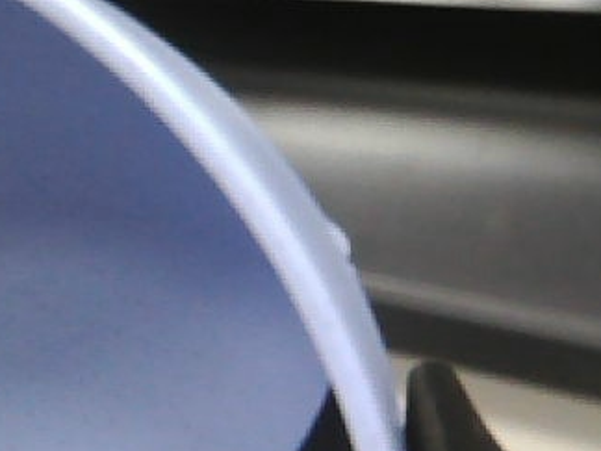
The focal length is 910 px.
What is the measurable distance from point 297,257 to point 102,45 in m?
0.028

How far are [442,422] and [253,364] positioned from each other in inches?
2.01

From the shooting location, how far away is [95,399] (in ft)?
0.503

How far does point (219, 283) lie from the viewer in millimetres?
140

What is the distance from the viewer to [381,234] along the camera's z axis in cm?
39.2

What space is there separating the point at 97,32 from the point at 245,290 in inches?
2.26

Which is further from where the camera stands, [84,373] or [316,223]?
[84,373]

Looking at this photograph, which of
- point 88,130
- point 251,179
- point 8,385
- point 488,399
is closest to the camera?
point 251,179

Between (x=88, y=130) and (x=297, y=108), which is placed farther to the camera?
(x=297, y=108)

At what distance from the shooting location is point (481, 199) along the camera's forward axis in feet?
1.214

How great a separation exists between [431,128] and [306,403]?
0.851 feet

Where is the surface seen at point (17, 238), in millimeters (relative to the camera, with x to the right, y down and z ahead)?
(-45, 2, 151)

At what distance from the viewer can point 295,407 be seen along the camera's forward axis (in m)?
0.140

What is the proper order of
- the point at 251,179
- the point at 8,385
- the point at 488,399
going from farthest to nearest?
the point at 488,399 → the point at 8,385 → the point at 251,179

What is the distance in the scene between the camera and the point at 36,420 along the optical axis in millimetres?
156

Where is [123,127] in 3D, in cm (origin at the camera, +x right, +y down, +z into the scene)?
(-2.5, -1.4, 13.0)

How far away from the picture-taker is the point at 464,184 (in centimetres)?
37.4

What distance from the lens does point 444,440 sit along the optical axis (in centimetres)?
9.2

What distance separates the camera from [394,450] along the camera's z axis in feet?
0.286

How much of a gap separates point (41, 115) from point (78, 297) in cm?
3.2

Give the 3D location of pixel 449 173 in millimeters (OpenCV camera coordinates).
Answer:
(63, -22, 378)

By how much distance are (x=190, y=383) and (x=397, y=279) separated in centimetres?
24.8
